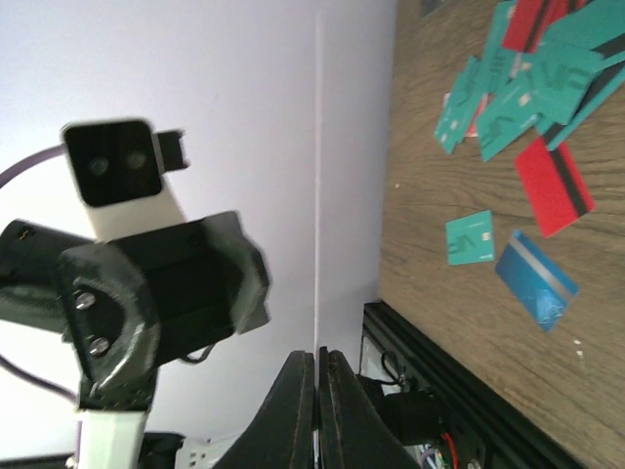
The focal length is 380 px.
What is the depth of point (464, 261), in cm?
44.7
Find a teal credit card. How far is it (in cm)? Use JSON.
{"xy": [470, 234], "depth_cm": 43.7}
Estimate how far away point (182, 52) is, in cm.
64.0
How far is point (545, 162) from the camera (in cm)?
33.2
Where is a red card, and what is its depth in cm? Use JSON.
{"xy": [559, 195], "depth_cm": 31.8}
